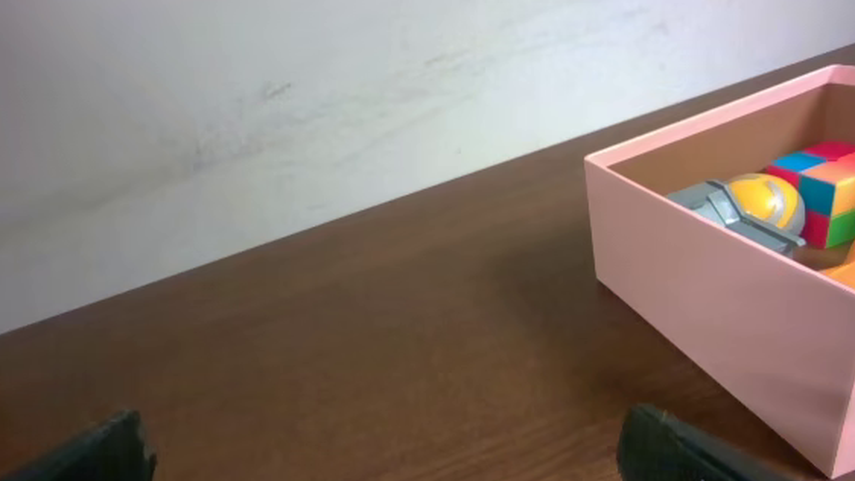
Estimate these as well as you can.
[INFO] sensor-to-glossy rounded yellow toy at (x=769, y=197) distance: 12.4 in
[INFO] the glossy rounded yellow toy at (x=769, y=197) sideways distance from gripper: 9.6 in to the right
